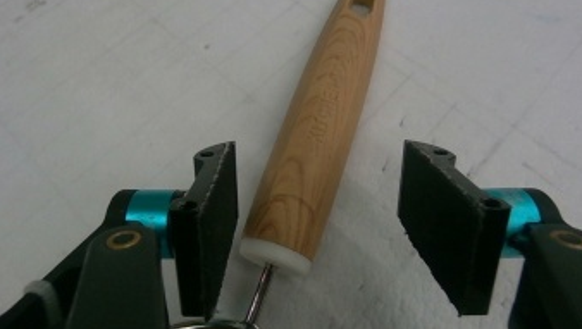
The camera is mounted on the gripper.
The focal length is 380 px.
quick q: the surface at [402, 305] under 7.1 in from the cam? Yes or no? yes
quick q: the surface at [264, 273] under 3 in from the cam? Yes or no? no
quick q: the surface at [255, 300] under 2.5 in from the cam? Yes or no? no
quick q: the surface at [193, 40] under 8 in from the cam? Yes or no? yes
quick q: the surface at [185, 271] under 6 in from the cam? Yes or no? yes
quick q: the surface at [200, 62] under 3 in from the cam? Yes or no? no
